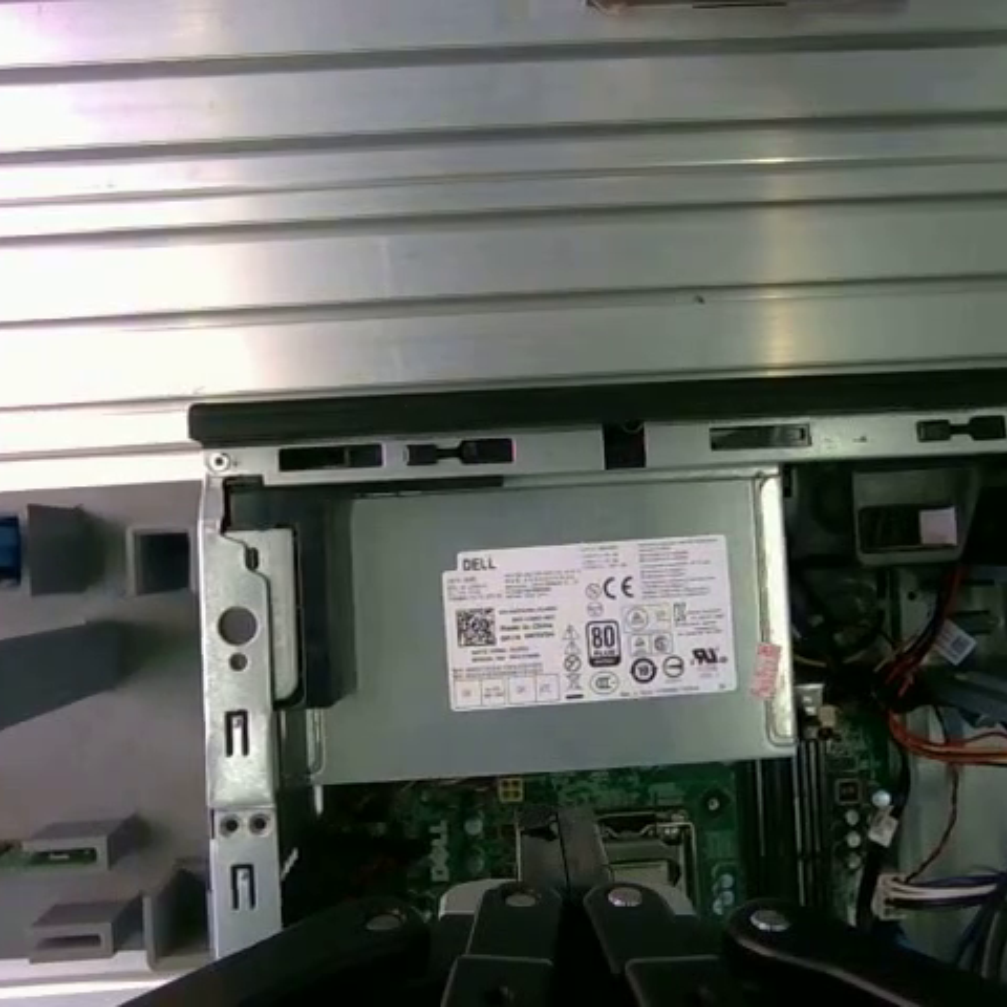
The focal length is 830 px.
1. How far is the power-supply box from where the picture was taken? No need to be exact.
222 mm
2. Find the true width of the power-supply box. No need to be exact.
74 mm
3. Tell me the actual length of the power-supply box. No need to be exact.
109 mm
